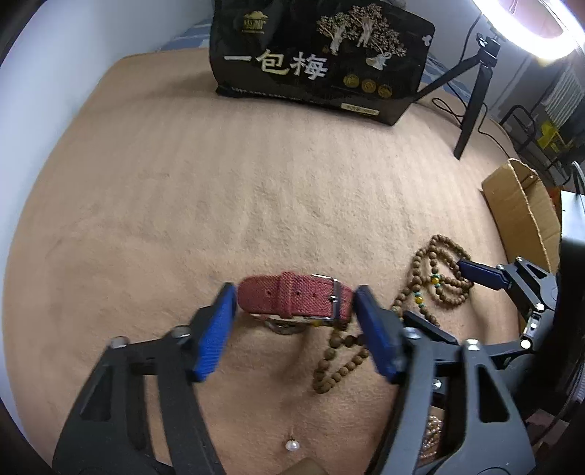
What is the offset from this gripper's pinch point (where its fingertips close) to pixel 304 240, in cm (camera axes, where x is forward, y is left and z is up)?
(3.1, -0.8, 2.8)

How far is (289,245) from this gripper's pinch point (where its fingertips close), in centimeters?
3.7

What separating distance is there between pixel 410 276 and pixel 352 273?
52mm

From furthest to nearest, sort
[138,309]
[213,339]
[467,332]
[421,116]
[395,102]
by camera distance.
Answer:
[421,116]
[395,102]
[467,332]
[138,309]
[213,339]

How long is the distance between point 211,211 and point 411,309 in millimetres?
168

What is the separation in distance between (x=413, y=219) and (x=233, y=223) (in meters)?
0.154

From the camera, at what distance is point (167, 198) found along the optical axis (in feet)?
0.523

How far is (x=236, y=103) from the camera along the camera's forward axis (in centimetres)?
22.0

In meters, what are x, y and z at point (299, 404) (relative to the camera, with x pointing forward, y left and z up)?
(0.113, -0.004, -0.111)

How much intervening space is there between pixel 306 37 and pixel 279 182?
0.161 m

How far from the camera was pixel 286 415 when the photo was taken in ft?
0.357

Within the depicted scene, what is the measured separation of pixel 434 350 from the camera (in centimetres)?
6.4

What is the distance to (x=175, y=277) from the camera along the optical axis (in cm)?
13.6

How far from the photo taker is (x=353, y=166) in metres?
0.200

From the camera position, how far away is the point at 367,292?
0.342 ft

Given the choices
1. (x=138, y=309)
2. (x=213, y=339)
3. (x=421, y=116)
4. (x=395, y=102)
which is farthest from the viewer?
(x=421, y=116)

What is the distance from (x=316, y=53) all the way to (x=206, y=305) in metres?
0.251

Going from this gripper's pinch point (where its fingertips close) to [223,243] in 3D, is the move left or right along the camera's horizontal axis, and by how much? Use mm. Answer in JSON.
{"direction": "left", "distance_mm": 49}

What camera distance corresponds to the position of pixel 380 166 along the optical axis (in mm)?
207

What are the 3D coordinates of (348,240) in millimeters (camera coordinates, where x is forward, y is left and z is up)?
(166, -41, -8)

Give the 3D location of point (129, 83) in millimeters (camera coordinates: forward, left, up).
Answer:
(229, 263, 237)

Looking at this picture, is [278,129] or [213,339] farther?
[278,129]

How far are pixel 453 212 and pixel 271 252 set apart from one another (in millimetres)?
195

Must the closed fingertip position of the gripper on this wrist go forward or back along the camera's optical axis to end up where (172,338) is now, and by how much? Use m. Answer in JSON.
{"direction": "back", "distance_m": 0.062}

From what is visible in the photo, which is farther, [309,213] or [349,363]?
[309,213]

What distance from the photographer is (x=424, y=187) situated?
205 millimetres
